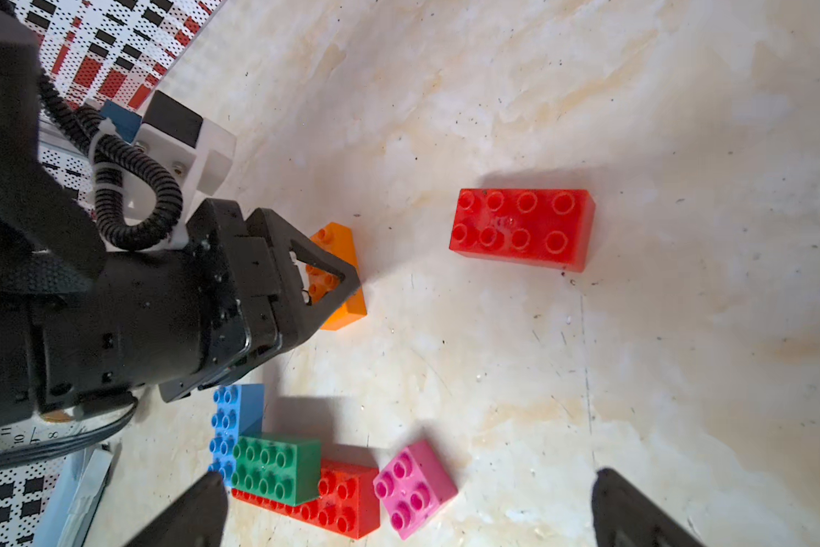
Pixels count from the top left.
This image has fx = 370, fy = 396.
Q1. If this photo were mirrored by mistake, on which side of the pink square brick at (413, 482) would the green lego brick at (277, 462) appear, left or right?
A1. right

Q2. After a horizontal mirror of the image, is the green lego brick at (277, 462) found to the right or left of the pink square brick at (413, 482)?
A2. right

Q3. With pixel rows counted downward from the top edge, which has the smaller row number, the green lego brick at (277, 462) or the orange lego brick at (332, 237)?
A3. the orange lego brick

